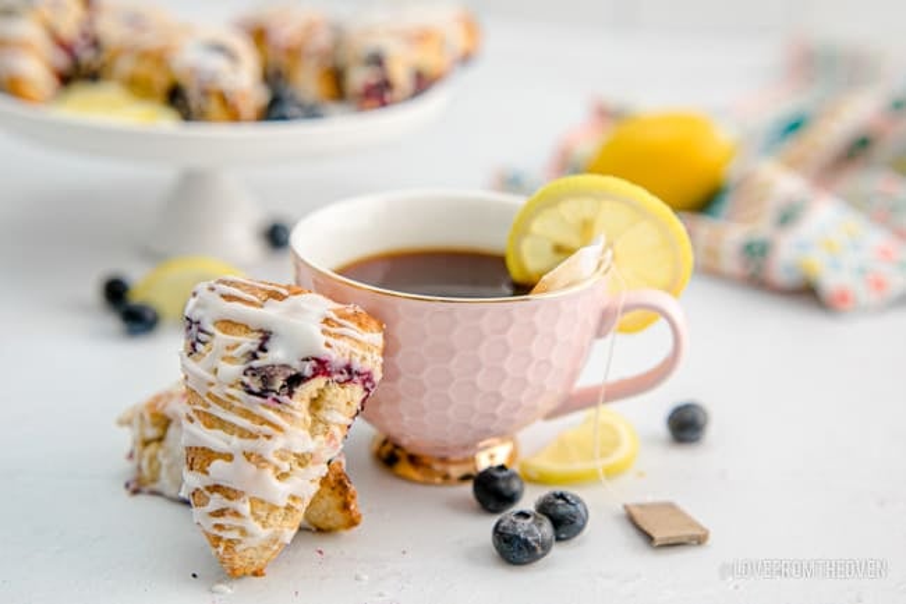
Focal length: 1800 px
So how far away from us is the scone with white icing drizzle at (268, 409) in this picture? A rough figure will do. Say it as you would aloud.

Fifty-one centimetres.

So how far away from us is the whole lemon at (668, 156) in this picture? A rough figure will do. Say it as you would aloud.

Eighty-five centimetres.

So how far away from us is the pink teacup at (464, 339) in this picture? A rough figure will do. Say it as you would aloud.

Fifty-five centimetres.

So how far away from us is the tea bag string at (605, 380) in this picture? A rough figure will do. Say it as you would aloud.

Fifty-nine centimetres.

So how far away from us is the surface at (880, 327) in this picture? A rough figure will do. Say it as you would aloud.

Seventy-six centimetres.

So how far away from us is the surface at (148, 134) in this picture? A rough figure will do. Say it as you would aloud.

Seventy-three centimetres.

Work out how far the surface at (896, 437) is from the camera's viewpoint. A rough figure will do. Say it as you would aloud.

Sixty-four centimetres.

